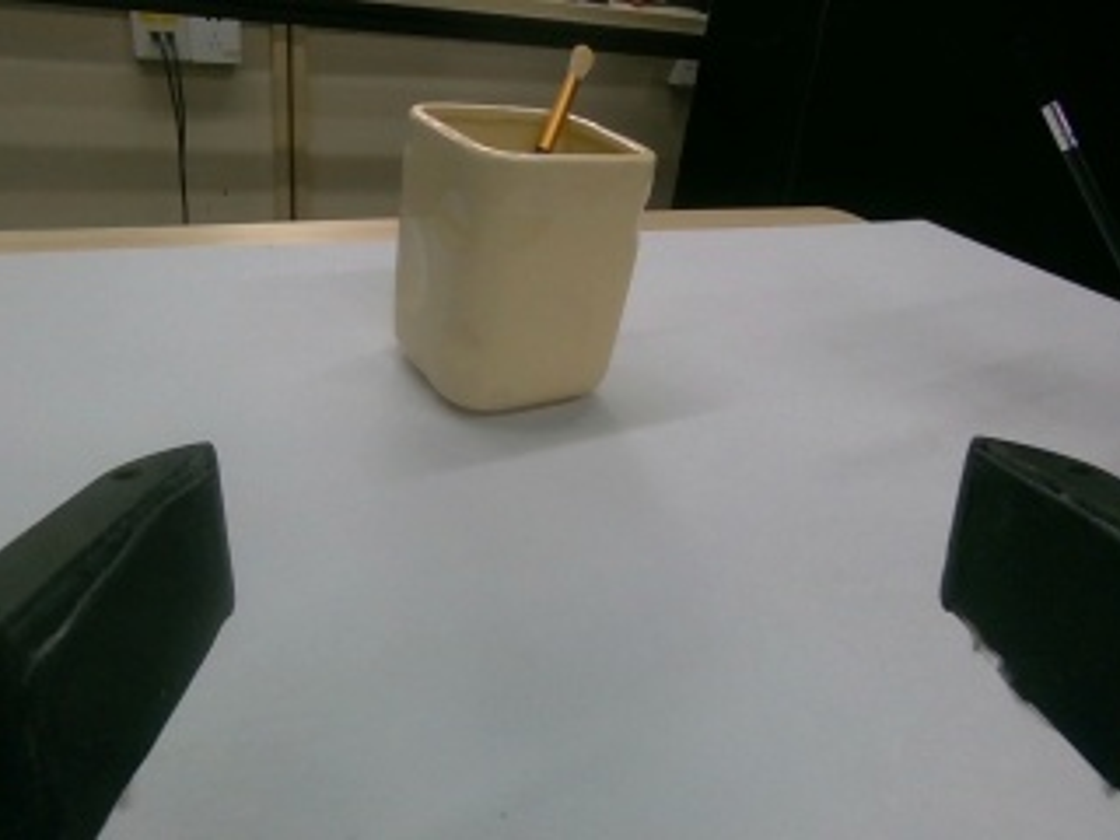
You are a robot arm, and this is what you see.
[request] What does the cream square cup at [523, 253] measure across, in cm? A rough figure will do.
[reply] Approx. 10 cm
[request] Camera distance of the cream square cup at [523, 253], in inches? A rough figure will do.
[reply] Approx. 11 in
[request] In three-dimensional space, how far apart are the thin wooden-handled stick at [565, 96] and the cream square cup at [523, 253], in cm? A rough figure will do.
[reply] Approx. 10 cm
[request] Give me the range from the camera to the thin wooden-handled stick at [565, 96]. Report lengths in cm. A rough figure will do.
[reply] Approx. 33 cm
